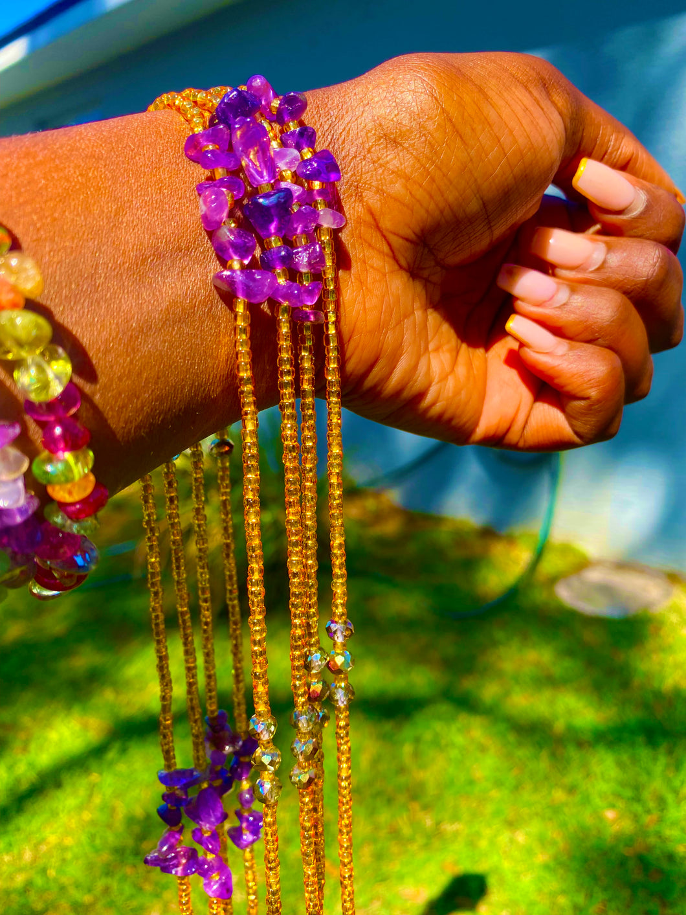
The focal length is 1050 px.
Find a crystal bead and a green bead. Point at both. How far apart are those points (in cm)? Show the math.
Crystal bead: at (254, 151), depth ~ 18.4 cm
Green bead: at (62, 465), depth ~ 16.7 cm
Gap across the image ~ 6.2 cm
Depth gap = 18.4 - 16.7 = 1.7 cm
Total distance = sqrt(gap across the image**2 + depth gap**2) = sqrt(6.2**2 + 1.7**2) = 6.4 cm
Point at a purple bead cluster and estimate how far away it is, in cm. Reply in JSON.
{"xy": [265, 196], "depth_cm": 18.4}
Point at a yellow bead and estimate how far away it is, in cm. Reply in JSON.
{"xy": [44, 373], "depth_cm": 16.3}
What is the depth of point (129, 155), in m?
0.187
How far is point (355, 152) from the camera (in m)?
0.215
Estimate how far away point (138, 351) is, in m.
0.182
